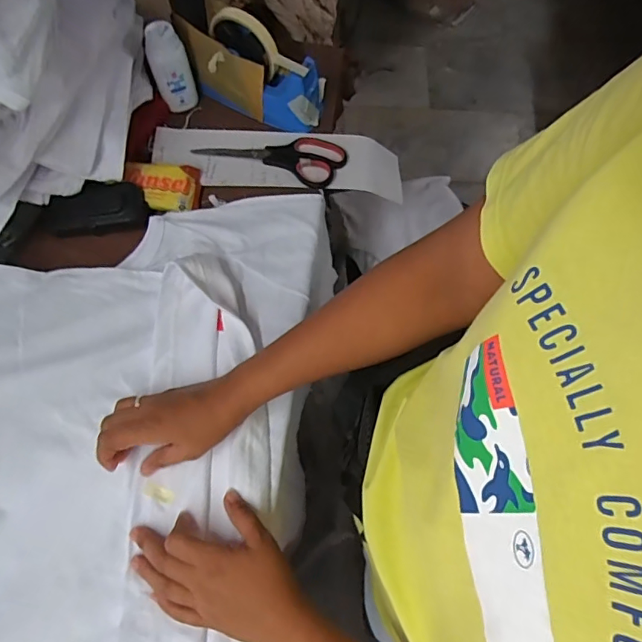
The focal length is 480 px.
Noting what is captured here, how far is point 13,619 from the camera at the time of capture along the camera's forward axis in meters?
0.396

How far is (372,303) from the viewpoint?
0.382 metres

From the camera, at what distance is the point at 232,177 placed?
0.583 metres

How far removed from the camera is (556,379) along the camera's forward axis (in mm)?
200

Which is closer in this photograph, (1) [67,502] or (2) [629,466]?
(2) [629,466]

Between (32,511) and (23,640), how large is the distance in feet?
0.326

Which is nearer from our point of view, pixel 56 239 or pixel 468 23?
pixel 56 239

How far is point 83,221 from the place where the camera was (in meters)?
0.531

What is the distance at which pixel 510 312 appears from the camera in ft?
0.713

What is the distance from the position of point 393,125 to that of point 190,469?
1.436 m

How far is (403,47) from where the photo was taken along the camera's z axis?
5.531 ft

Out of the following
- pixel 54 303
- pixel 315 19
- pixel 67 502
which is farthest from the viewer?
pixel 315 19

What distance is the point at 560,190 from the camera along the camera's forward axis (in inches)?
9.48

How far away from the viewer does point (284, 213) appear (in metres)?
0.559

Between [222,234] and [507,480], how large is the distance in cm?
42.2

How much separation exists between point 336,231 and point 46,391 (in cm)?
59.8

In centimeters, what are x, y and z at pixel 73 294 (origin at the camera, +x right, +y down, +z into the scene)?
(-25.6, -2.8, 49.8)

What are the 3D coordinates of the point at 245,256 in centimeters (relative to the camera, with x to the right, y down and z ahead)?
(-8.4, -7.2, 53.6)

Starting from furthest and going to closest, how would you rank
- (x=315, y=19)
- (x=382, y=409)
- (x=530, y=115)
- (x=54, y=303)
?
(x=530, y=115) > (x=315, y=19) > (x=54, y=303) > (x=382, y=409)

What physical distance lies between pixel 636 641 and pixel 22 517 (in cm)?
46.8

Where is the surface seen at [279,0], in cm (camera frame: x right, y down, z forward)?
(-6.3, -48.4, 72.7)

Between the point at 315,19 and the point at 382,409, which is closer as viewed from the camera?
the point at 382,409

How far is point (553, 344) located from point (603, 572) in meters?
0.086
